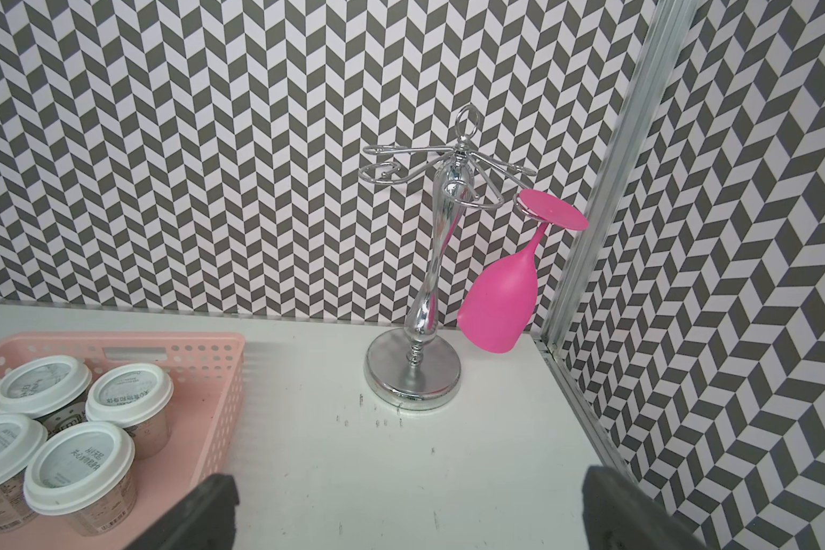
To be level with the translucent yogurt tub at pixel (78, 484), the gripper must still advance 12.3 cm.
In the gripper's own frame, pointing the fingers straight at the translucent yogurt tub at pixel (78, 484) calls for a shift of 25.2 cm left and 17.7 cm down.
